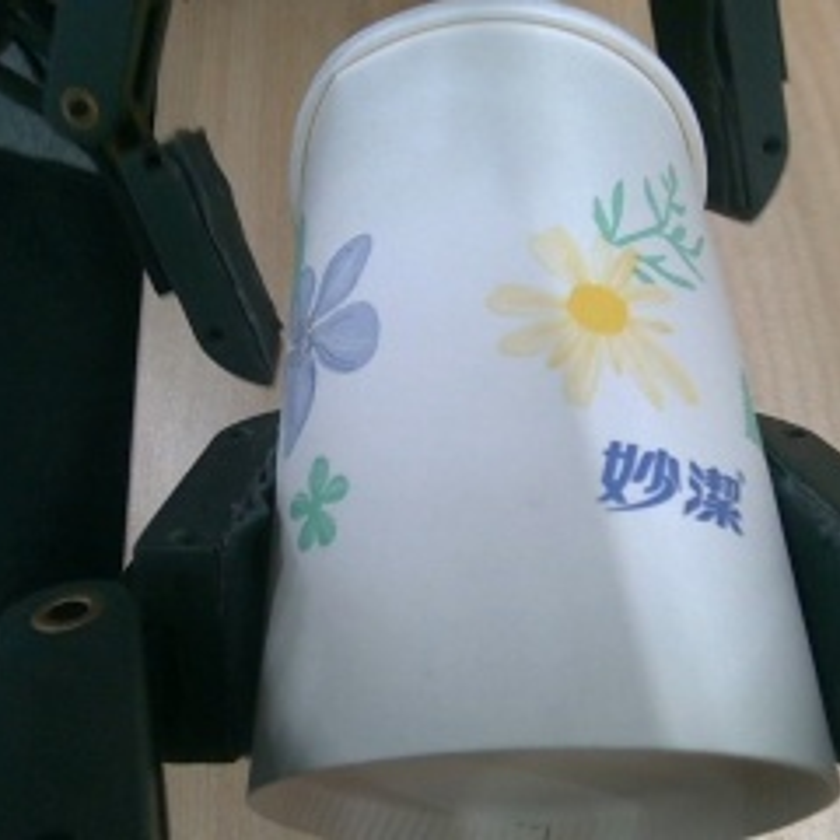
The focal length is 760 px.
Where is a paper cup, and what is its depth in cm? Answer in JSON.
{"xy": [540, 680], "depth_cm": 5.4}
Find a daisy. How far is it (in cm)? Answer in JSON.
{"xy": [593, 330], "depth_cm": 6.7}
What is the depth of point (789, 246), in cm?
19.6
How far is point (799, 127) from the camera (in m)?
0.21
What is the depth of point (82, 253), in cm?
26.0
